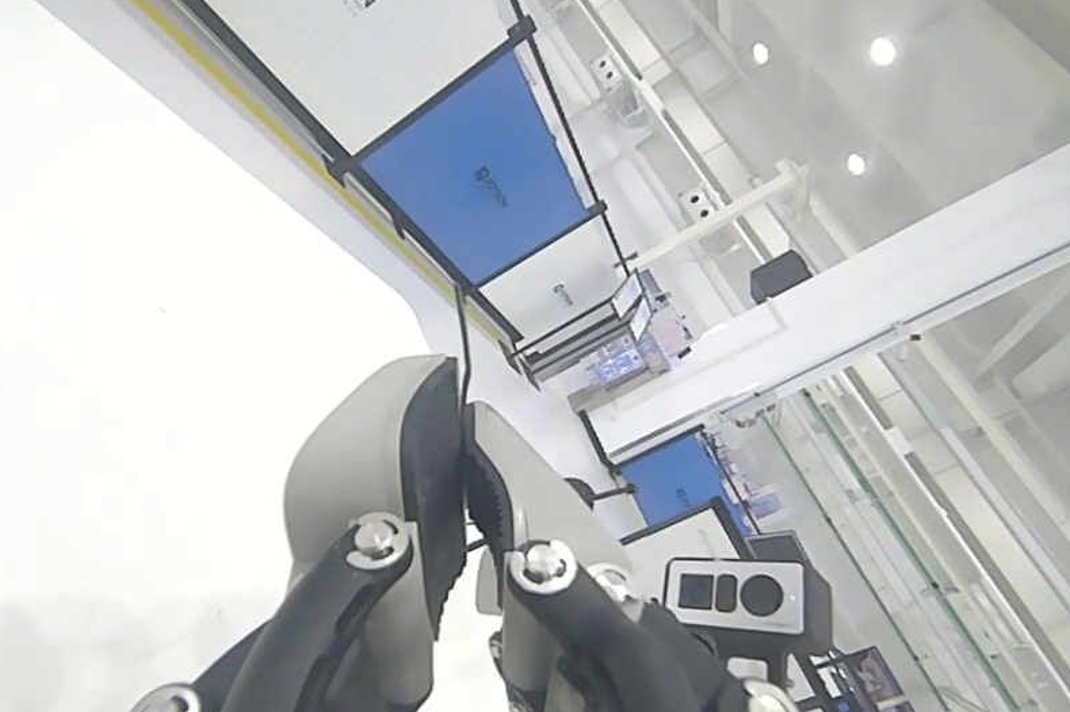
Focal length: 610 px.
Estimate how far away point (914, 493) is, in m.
4.616
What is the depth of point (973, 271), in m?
2.911
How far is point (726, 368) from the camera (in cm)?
371.8
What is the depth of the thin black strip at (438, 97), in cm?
244.0
